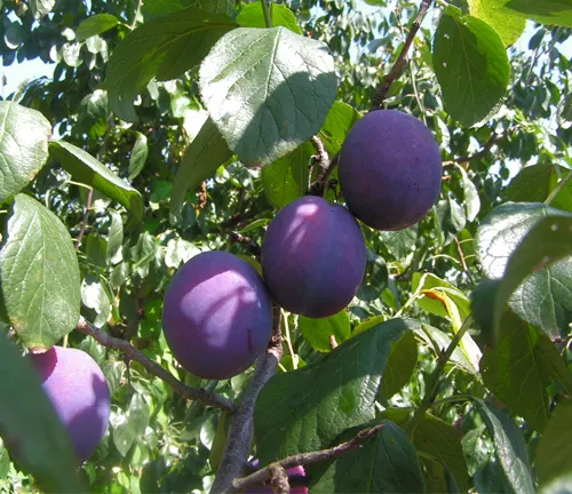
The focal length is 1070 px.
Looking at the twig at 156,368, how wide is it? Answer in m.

roughly 0.004 m

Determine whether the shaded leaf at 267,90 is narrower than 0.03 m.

no

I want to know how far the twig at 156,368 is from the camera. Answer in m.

roughly 0.403 m

